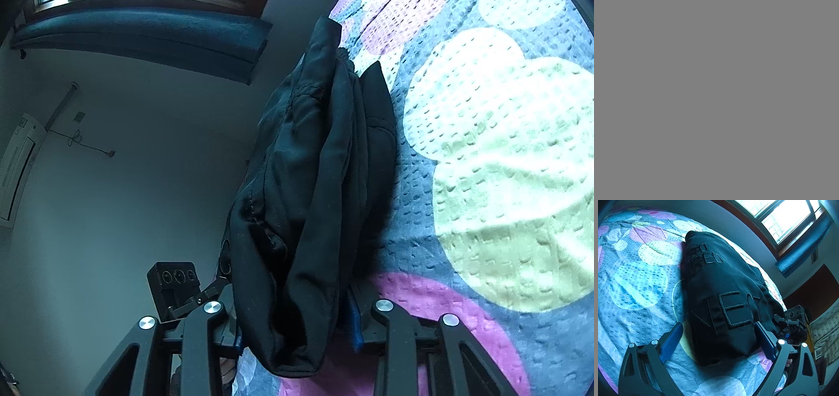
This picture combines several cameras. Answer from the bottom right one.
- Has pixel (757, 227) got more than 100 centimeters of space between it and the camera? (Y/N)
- N.
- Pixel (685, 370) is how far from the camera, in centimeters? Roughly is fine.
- 8 centimeters.
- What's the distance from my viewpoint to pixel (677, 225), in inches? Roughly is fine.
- 10 inches.
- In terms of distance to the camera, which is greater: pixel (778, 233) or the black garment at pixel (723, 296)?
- Pixel (778, 233).
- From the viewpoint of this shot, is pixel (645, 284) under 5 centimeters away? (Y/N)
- N.
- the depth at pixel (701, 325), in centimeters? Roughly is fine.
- 9 centimeters.
